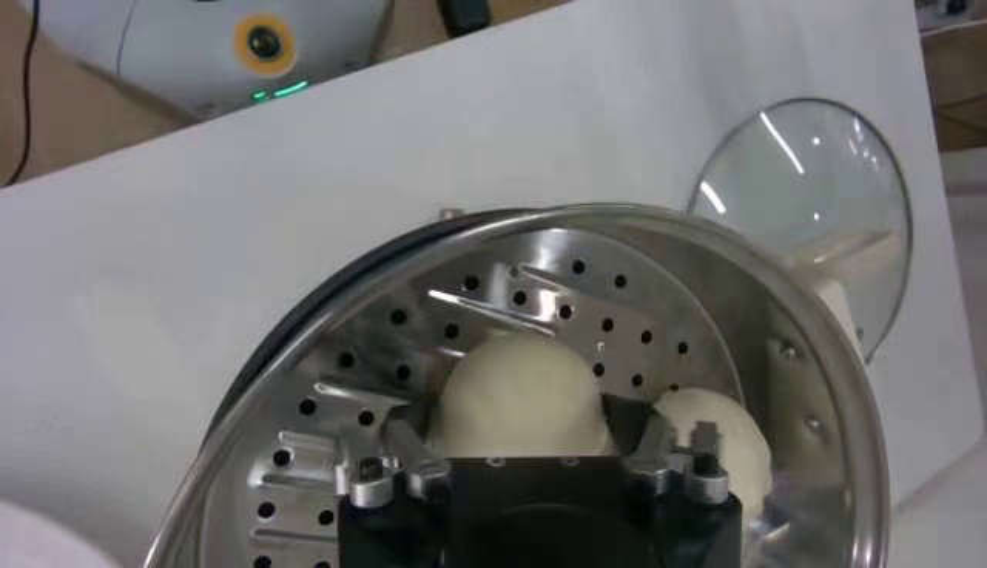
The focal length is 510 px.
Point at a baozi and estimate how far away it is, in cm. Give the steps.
Position in the image: (520, 400)
Edge pixels: (441, 396), (600, 393)
Apparent size = √((600 - 441)² + (396 - 393)²) = 159 px
Actual size ≈ 7.4 cm
Distance from the camera = focal length × actual size / apparent size = 510 × 7.4 / 159 = 23.7 cm
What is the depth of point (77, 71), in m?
0.908
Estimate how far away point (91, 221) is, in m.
0.304
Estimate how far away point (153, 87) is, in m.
0.767
